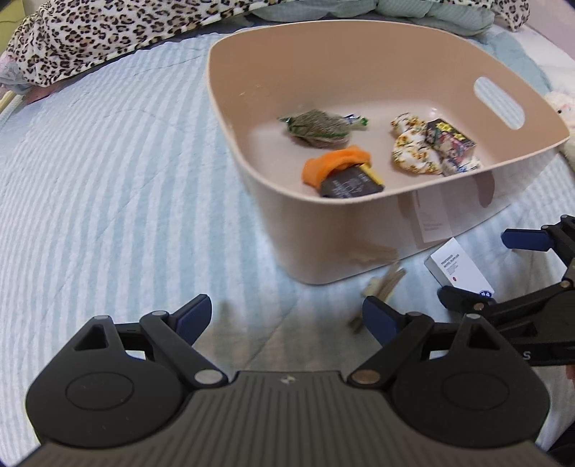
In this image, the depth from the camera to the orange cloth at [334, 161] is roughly 20.3 cm.
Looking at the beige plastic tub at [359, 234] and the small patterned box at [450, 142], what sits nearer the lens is the beige plastic tub.
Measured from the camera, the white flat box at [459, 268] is 17.1 cm away.
